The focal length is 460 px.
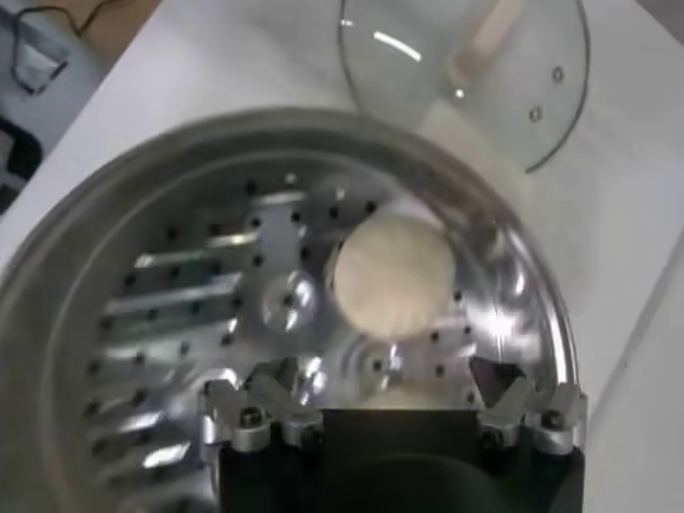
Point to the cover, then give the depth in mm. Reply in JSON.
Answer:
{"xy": [465, 70], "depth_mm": 460}

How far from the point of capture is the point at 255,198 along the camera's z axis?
0.291m

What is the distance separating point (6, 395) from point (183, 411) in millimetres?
89

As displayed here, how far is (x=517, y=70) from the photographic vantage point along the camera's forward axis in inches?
19.37

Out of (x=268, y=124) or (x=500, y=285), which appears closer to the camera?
(x=268, y=124)

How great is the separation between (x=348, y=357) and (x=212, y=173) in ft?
0.470

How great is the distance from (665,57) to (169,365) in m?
0.635

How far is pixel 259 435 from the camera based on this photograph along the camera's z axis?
0.464ft

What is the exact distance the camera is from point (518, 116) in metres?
0.491

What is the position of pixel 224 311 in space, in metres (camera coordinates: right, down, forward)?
(-0.071, 0.034, 0.285)

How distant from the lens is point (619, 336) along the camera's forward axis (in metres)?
0.515

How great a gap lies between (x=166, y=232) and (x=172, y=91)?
21.0 cm

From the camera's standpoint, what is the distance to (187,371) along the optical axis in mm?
278

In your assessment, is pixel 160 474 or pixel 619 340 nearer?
pixel 160 474

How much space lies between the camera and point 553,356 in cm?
26.1

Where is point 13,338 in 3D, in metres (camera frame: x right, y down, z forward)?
(-0.148, 0.037, 0.214)

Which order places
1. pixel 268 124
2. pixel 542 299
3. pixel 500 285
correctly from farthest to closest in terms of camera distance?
pixel 500 285, pixel 542 299, pixel 268 124

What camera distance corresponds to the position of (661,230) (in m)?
0.531
